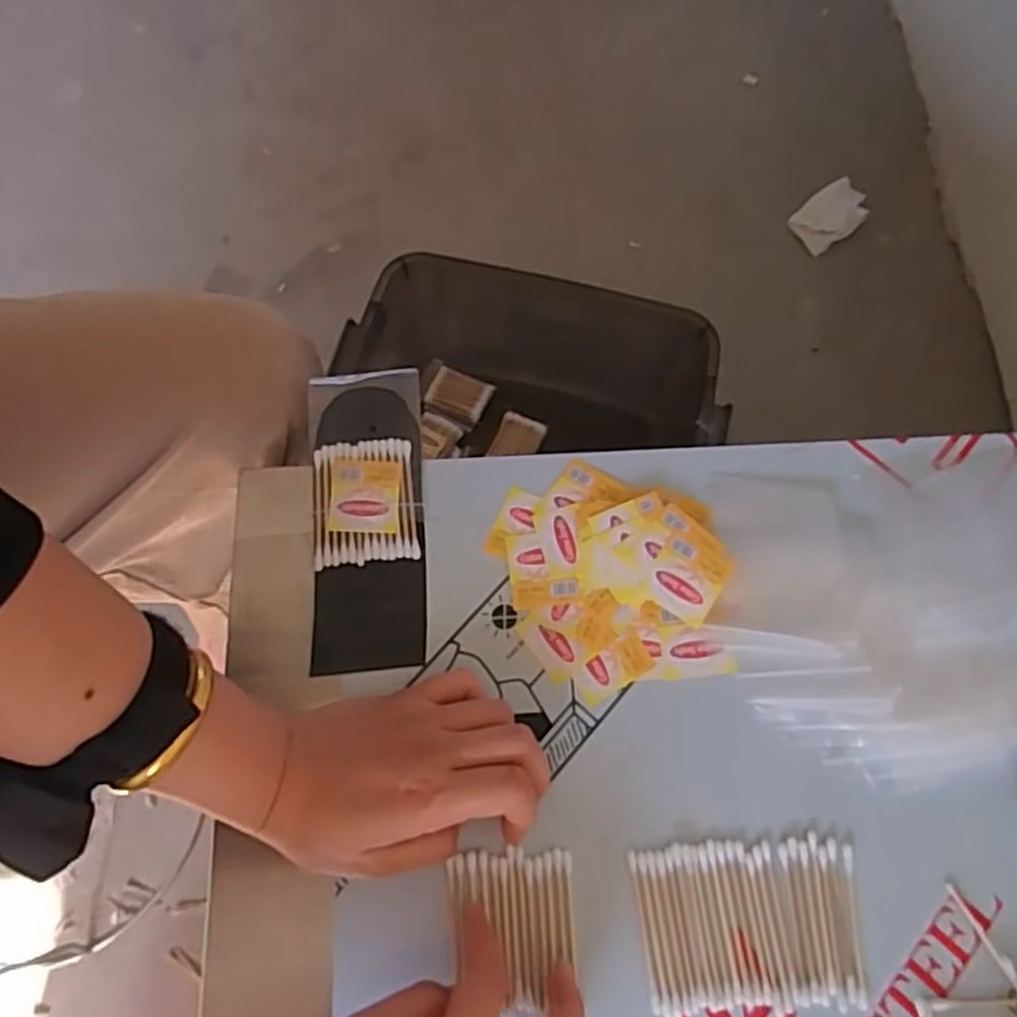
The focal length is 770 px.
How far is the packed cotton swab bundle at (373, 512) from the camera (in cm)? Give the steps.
Edges: (363, 441), (363, 566)
Actual size ≈ 7.1 cm
Apparent size = 566 - 441 = 125 px
Depth = focal length * actual size / apparent size = 770 * 7.1 / 125 = 43.7 cm
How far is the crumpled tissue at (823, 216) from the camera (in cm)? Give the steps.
Edges: (800, 242), (861, 192)
Actual size ≈ 10.6 cm
Apparent size = sqrt((861 - 800)^2 + (242 - 192)^2) = 79 px
Depth = focal length * actual size / apparent size = 770 * 10.6 / 79 = 103.3 cm
